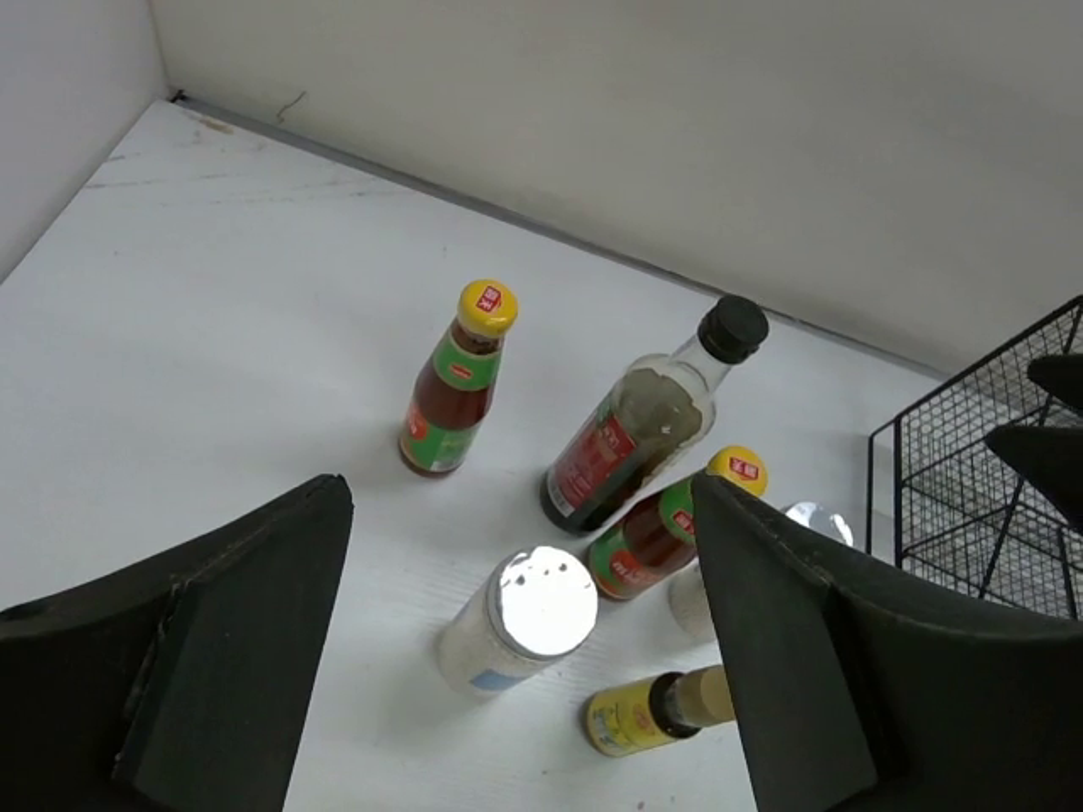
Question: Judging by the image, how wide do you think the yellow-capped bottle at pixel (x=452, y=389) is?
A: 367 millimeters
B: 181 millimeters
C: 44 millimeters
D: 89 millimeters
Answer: C

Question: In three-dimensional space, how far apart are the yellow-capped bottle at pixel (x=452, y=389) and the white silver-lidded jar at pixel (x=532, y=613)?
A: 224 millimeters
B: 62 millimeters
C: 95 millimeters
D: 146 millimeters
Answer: D

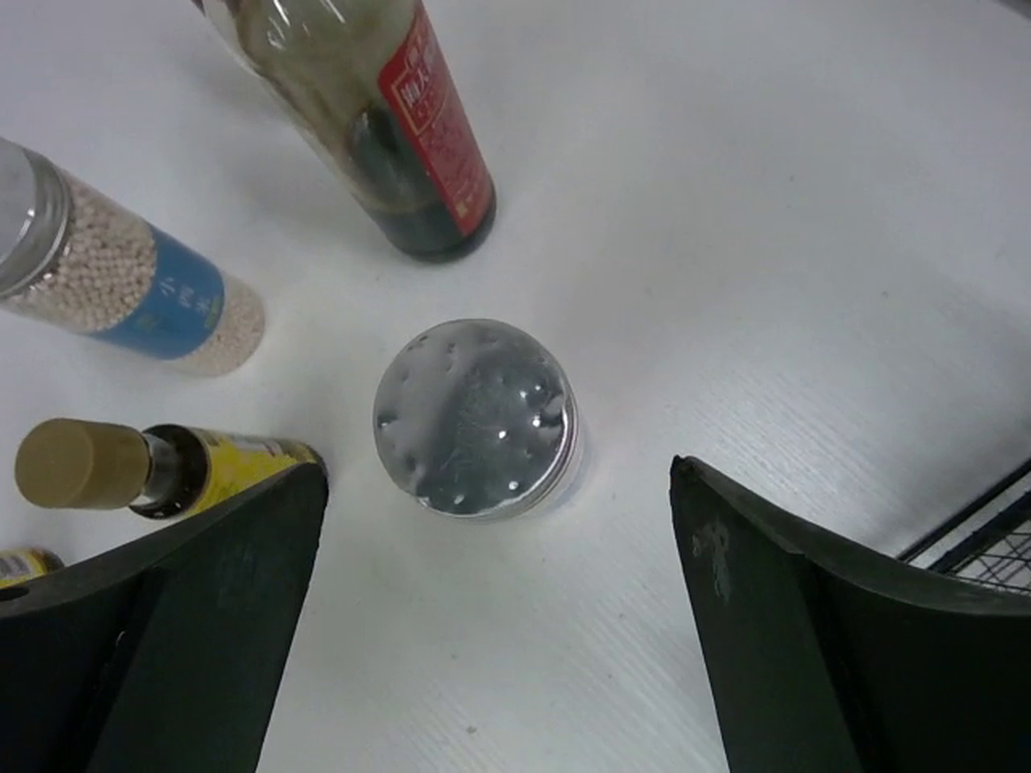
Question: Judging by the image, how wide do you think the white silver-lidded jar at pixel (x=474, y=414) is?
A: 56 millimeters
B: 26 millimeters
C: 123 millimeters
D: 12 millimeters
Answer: A

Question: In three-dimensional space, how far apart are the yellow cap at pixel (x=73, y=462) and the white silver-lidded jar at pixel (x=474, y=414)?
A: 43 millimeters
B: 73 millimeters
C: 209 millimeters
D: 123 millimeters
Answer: D

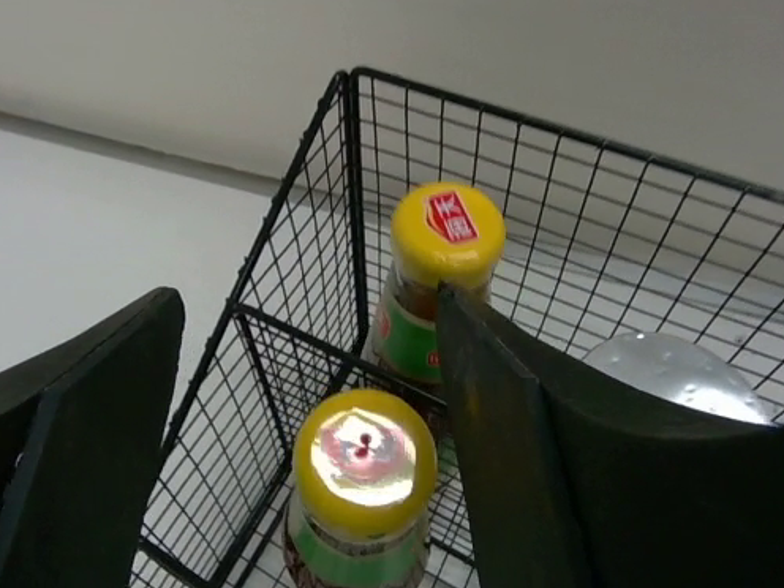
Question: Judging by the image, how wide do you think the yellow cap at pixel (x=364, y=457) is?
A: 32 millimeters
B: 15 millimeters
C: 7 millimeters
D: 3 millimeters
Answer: A

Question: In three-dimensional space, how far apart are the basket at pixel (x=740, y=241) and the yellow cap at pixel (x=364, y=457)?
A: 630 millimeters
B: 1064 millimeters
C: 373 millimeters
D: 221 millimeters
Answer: C

